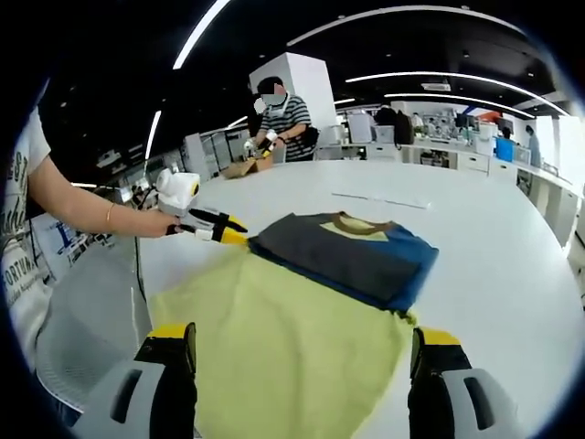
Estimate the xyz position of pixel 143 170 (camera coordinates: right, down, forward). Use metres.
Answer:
(-4.607, -1.951, 4.067)

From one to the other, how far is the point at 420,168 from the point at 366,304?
0.803 meters

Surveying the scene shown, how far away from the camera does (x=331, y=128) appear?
243.2 centimetres

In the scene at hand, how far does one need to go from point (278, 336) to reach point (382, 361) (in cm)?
11.7

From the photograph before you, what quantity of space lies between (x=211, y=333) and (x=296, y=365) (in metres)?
0.118

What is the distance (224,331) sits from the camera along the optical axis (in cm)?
20.7

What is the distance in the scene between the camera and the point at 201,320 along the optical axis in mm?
230

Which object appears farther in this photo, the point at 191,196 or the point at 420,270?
the point at 191,196

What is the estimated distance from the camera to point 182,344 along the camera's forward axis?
70 mm

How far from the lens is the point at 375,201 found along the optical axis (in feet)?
1.593

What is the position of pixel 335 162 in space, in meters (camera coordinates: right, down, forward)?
(0.212, -0.448, 1.094)

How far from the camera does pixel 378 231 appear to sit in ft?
1.124

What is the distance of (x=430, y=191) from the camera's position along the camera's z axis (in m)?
0.489

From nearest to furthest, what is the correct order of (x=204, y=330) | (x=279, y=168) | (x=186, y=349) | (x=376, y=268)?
(x=186, y=349), (x=204, y=330), (x=376, y=268), (x=279, y=168)

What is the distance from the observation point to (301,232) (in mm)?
395

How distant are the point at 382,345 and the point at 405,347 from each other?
0.025m

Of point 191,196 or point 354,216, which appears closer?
point 191,196
